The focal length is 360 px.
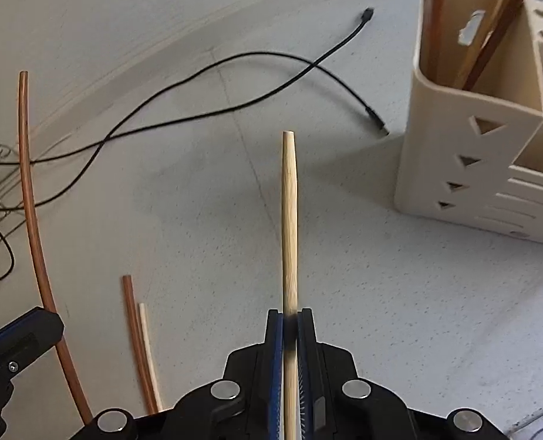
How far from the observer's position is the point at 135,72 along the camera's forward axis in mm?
383

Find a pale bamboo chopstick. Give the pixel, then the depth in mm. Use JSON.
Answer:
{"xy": [289, 221], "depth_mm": 121}

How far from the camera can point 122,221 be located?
1.182 feet

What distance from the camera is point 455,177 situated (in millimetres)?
187

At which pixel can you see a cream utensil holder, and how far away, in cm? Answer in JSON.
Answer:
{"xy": [482, 145], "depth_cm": 14.4}

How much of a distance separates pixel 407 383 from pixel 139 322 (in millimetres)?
247

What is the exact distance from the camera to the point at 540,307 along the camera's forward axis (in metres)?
0.225

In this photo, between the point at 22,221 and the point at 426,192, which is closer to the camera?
the point at 426,192

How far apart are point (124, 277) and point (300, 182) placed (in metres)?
0.194

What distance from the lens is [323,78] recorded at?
335 mm

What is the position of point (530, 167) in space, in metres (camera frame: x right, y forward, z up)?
(0.182, 0.205, 0.039)

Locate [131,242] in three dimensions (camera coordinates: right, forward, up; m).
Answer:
(-0.143, 0.350, -0.022)

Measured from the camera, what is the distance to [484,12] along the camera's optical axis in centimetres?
14.8

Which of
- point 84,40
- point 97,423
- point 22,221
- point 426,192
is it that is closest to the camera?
point 97,423

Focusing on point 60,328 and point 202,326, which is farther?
point 202,326

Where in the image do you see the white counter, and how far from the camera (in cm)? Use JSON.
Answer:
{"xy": [183, 227], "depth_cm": 33.6}

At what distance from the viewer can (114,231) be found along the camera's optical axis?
1.181 feet

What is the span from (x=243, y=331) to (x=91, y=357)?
0.593 feet

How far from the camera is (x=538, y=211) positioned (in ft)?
0.602

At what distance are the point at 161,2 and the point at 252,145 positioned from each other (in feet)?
0.612
